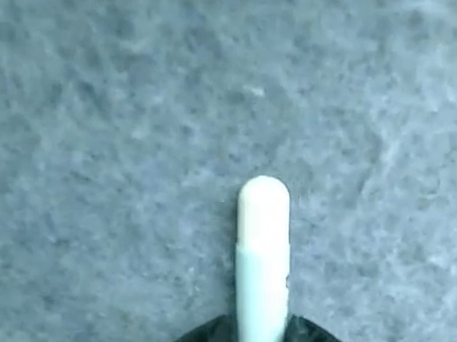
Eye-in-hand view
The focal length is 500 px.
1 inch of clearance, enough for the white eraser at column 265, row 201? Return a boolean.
true

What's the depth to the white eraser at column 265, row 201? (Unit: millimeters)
110 millimeters.

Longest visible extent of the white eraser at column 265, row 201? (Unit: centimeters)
About 1.6 centimeters.

